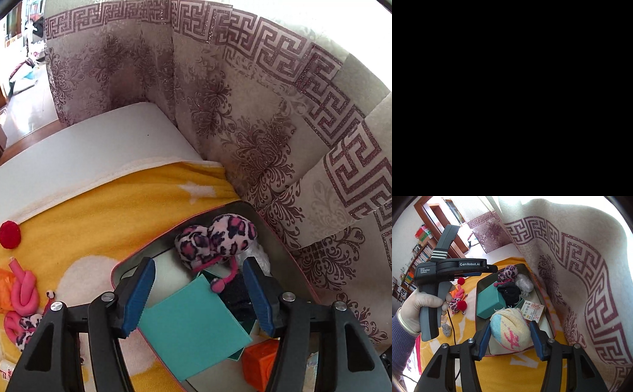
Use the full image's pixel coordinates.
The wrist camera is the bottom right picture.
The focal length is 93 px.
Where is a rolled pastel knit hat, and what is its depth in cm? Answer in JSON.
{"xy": [511, 330], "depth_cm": 10.2}
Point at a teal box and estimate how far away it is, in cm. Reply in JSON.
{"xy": [490, 301], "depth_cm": 23.3}
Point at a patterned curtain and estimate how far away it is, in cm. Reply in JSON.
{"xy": [580, 271], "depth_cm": 8.0}
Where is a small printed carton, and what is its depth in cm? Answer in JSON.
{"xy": [533, 310], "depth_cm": 20.4}
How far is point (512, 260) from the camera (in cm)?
36.8
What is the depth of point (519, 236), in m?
0.13
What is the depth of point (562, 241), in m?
0.08
